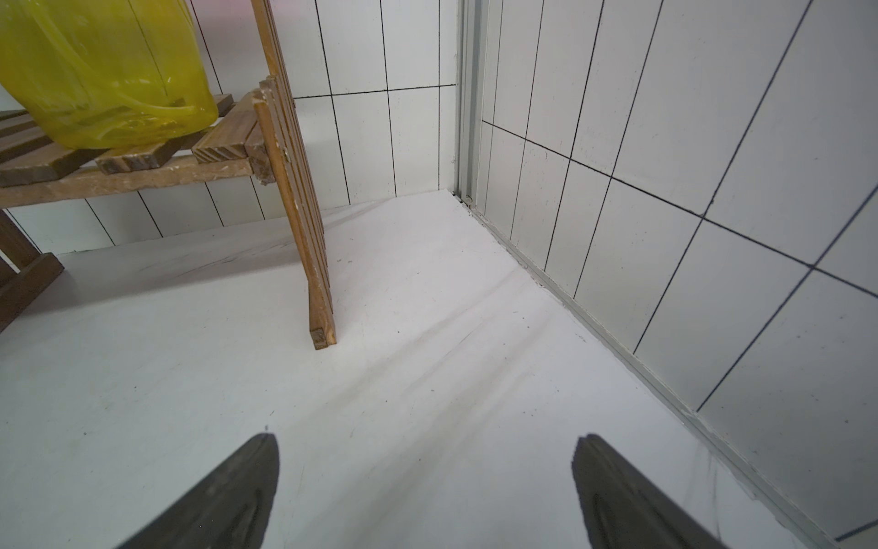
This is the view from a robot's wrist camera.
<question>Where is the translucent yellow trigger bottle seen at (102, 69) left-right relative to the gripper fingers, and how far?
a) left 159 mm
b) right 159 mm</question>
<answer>a) left 159 mm</answer>
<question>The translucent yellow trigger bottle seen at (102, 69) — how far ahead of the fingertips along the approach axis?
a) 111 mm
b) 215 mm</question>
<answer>a) 111 mm</answer>
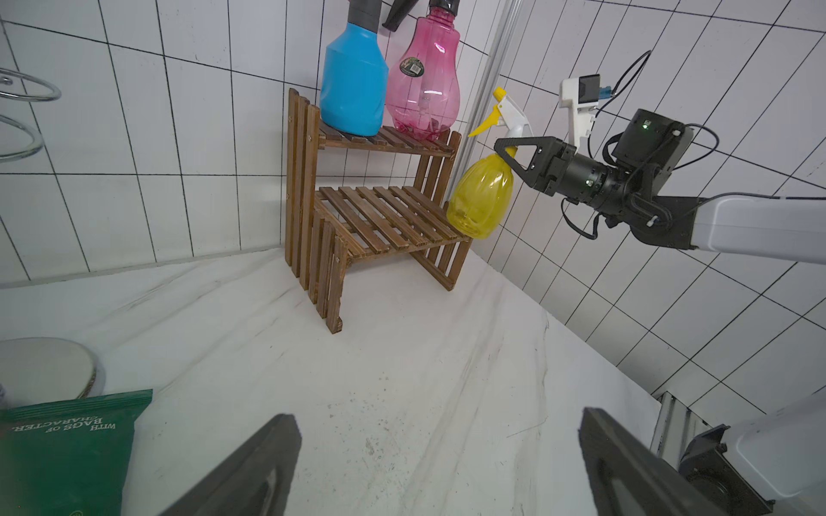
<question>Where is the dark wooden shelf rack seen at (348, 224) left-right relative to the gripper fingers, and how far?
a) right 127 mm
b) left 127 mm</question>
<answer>b) left 127 mm</answer>
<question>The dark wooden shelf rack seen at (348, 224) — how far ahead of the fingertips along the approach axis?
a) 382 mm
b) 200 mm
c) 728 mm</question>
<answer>a) 382 mm</answer>
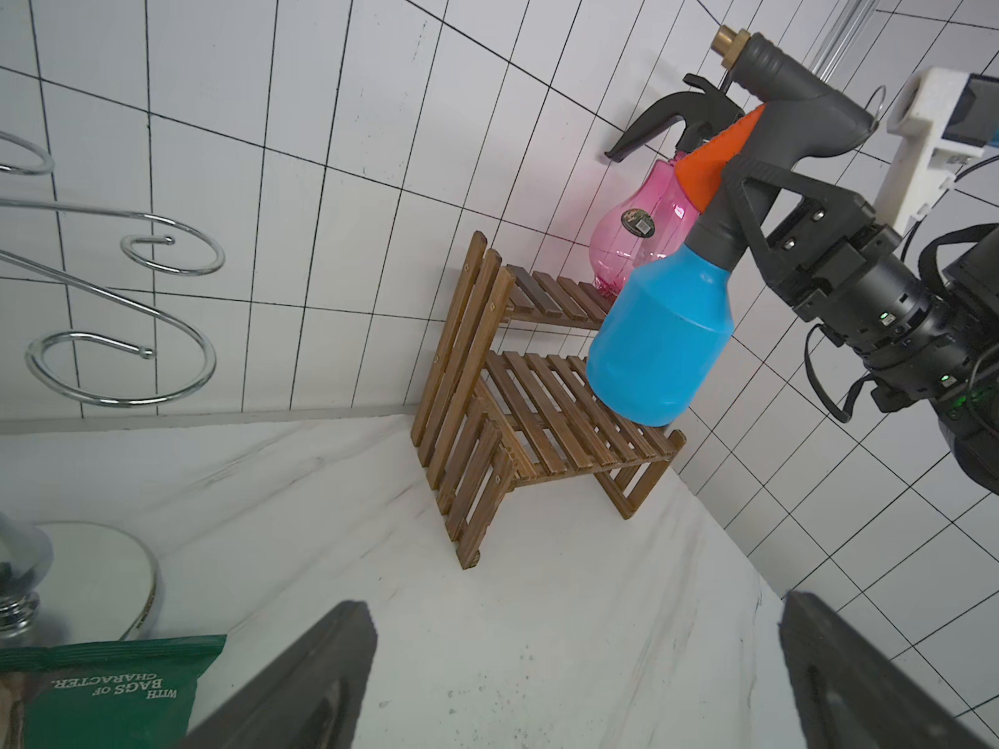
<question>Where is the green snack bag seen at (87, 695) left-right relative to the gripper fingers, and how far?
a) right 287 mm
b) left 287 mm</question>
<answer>b) left 287 mm</answer>
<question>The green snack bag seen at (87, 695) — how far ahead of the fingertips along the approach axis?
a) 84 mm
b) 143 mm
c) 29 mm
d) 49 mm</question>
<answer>a) 84 mm</answer>
